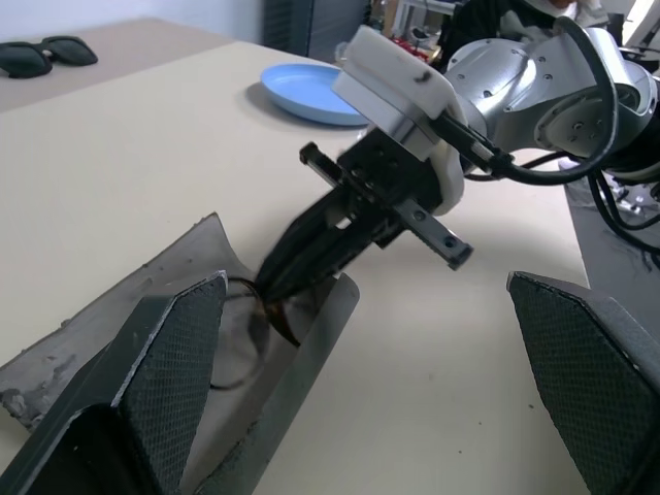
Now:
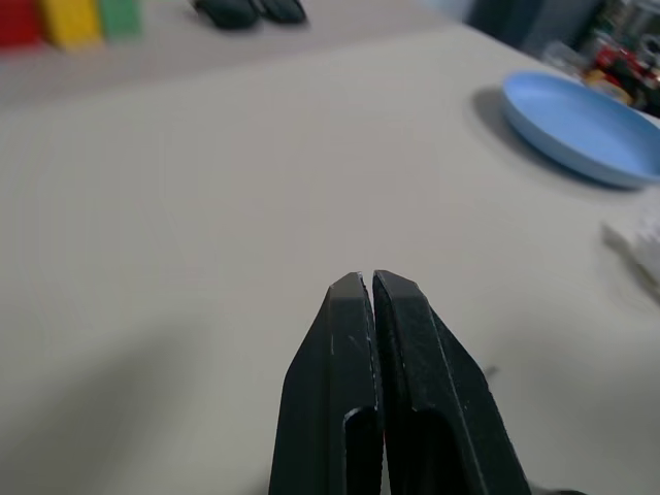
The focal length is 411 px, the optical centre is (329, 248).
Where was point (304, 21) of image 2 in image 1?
[97, 61]
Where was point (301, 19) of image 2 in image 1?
[94, 60]
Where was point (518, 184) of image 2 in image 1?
[279, 138]
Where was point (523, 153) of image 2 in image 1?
[284, 119]
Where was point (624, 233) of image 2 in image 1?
hidden
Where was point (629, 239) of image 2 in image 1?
hidden
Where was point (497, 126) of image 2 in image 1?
[265, 106]
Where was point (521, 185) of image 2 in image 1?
[281, 138]
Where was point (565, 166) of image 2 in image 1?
[317, 121]
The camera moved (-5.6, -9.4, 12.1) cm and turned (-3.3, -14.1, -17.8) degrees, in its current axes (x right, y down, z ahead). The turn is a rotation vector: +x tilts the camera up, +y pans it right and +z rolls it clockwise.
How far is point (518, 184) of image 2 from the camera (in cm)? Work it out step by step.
Same point in image 1: (279, 138)
Lens distortion: small
Without the rotation = (279, 138) rotated by (3.3, 14.1, 17.8) degrees = (420, 117)
Shift in x = 420 − 518 = -98 px
Pixels from centre = 420 − 329 = 91 px
Depth = (focal length × move right − pixels from centre × move ahead) ÷ shift = (411 × (-5.6) − 91 × 12.1) ÷ (-98) = (-2301.6 − 1101.1) ÷ (-98) = -3402.7 ÷ (-98) = 34.7 cm
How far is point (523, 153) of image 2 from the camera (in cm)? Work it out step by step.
Same point in image 1: (284, 119)
Lens distortion: small
Without the rotation = (284, 119) rotated by (3.3, 14.1, 17.8) degrees = (431, 99)
Shift in x = 431 − 523 = -92 px
Pixels from centre = 431 − 329 = 102 px
Depth = (focal length × move right − pixels from centre × move ahead) ÷ shift = (411 × (-5.6) − 102 × 12.1) ÷ (-92) = (-2301.6 − 1234.2) ÷ (-92) = -3535.8 ÷ (-92) = 38.4 cm
